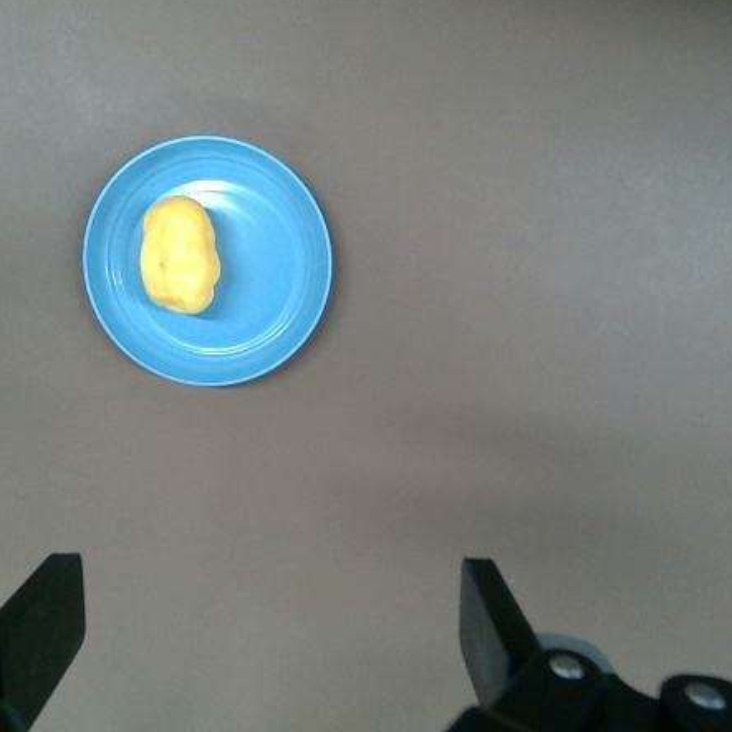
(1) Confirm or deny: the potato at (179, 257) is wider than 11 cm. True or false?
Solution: False.
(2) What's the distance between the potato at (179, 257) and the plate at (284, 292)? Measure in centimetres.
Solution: 9.3 cm.
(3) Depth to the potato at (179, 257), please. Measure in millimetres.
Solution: 480 mm.
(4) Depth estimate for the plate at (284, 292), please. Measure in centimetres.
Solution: 52.9 cm.
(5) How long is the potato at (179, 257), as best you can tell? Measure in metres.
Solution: 0.088 m.
